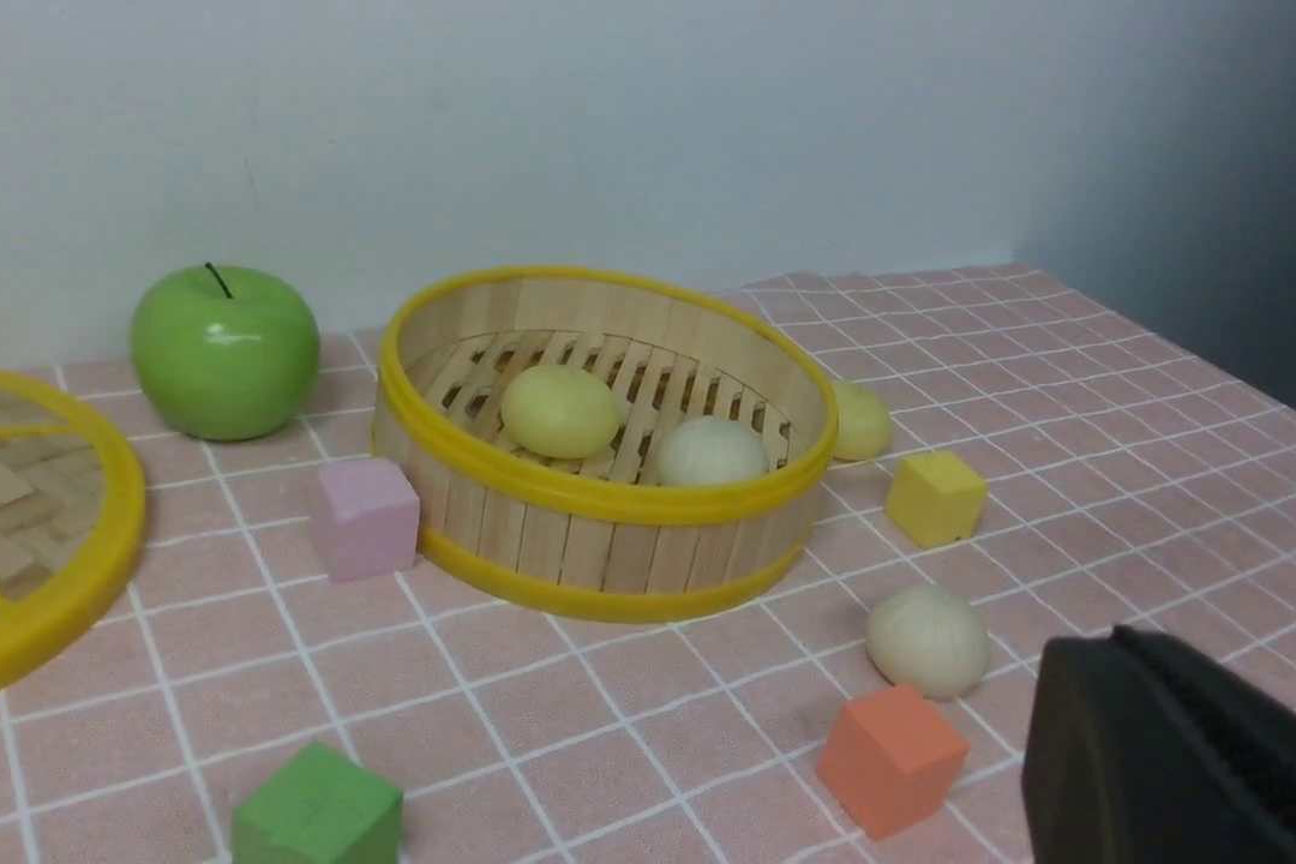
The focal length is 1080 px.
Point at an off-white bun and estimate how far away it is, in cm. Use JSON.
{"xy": [929, 639], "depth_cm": 44.5}
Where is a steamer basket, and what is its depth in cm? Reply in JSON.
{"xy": [587, 545], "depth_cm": 43.6}
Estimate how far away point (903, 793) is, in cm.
37.7
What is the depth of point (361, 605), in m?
0.424
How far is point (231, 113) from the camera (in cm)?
49.9
